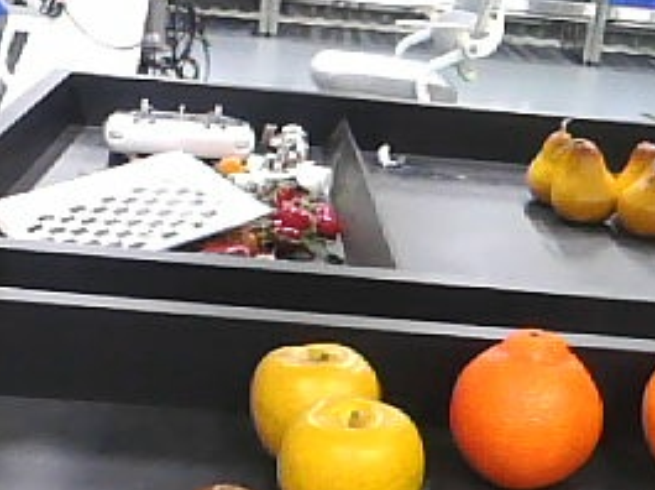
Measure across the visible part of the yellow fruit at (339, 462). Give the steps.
True span: about 7.8 cm
Opposite edges: (281, 444), (421, 487)
Span in pixels = sqrt((421 - 281)^2 + (487 - 444)^2) = 146 px
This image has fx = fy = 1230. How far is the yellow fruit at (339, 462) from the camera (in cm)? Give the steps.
Depth = focal length * true span / span in pixels = 1230 * 7.8 / 146 = 65.7 cm
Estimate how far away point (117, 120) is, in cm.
133.9
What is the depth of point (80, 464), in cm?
72.1
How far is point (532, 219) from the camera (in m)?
1.33
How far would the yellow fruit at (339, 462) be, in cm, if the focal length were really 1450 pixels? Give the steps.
Depth = focal length * true span / span in pixels = 1450 * 7.8 / 146 = 77.5 cm
